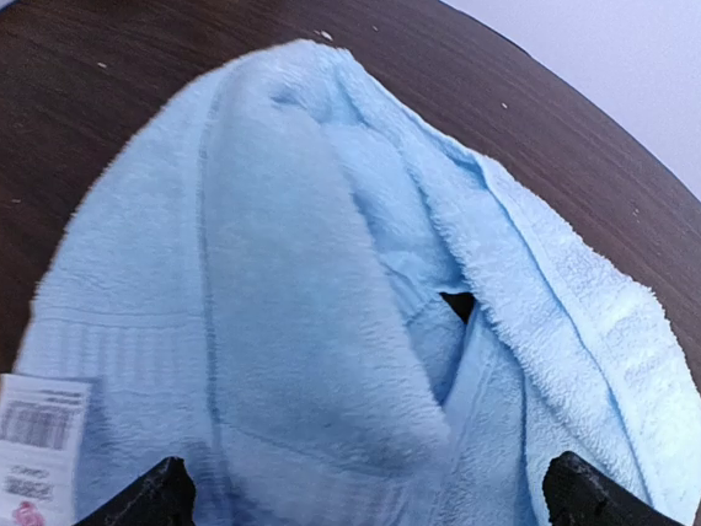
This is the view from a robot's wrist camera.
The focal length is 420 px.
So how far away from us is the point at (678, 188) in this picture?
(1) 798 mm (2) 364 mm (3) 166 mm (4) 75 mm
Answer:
2
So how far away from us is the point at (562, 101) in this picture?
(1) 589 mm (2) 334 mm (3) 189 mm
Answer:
2
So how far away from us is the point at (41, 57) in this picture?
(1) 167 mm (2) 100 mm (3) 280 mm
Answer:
1
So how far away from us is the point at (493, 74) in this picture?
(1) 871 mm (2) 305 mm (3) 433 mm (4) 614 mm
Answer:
2
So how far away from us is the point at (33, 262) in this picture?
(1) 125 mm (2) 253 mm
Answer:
1
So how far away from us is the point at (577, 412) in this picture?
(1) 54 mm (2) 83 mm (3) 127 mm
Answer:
3
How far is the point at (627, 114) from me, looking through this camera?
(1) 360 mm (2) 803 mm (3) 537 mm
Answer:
1
